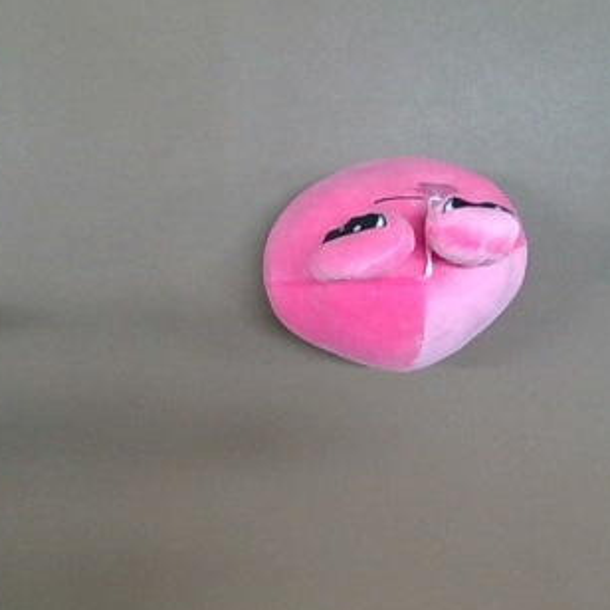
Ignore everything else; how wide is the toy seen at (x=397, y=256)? Close to 6.7 inches.
